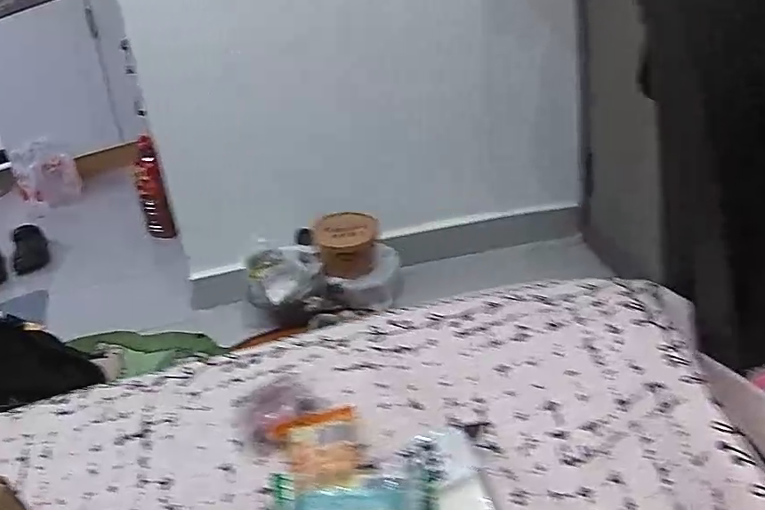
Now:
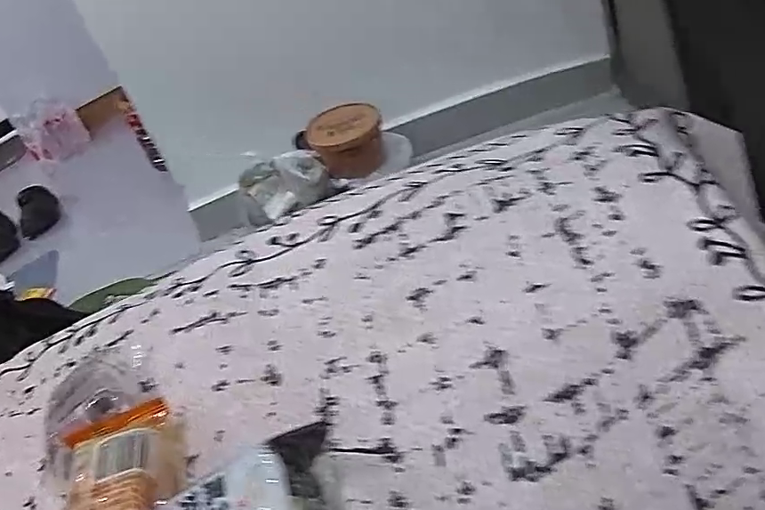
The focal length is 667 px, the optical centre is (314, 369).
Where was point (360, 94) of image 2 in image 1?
[360, 205]
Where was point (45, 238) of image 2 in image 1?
[34, 276]
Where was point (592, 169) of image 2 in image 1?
[604, 313]
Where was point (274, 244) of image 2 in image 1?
[395, 326]
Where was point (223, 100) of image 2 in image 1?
[241, 187]
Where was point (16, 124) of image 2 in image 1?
[12, 159]
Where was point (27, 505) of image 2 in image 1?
[223, 470]
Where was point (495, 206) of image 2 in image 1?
[548, 326]
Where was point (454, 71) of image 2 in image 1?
[443, 199]
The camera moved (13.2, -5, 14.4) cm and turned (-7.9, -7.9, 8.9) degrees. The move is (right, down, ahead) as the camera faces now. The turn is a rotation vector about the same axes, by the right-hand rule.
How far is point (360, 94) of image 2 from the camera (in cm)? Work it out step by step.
In image 1: (360, 205)
Lens distortion: too large to triangulate
Estimated depth ≈ 121.3 cm
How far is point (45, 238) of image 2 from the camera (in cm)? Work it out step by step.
In image 1: (34, 276)
Lens distortion: too large to triangulate
Estimated depth ≈ 172.6 cm
